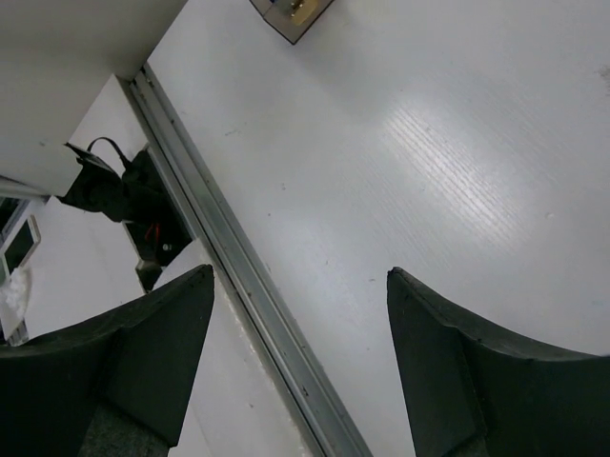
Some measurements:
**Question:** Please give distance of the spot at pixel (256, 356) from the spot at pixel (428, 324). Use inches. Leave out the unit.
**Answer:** 16.0

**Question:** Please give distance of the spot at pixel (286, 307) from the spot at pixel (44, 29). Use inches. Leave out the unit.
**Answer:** 22.9

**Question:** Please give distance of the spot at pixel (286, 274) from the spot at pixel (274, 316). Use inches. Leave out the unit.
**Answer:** 2.2

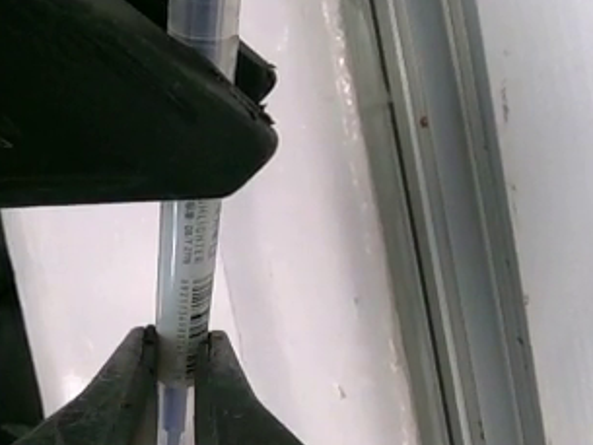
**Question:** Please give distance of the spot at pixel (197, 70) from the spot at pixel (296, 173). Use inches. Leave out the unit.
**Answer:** 11.5

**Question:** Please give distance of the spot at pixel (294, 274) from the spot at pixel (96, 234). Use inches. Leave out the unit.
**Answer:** 10.8

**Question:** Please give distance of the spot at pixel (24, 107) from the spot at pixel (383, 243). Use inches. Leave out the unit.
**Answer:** 10.7

